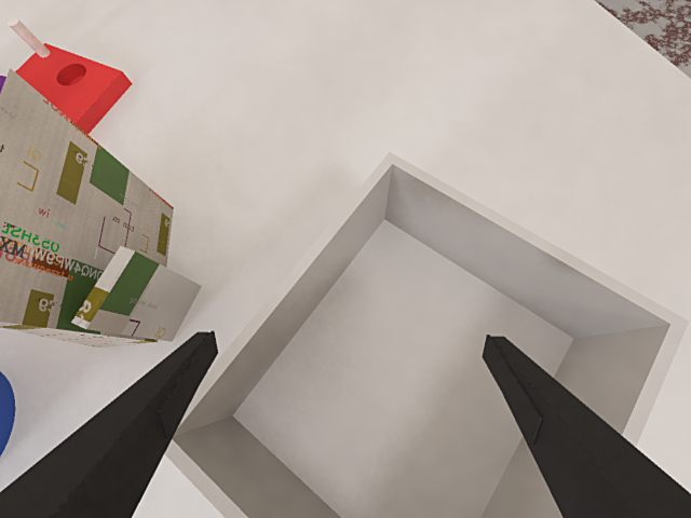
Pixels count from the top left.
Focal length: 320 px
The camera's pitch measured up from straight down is 20 deg.
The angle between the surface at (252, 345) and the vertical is 1 deg.
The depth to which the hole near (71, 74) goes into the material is 1.0 cm.
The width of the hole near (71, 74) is 2.2 cm.
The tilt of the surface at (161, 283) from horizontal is 90 deg.
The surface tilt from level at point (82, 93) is 0 deg.
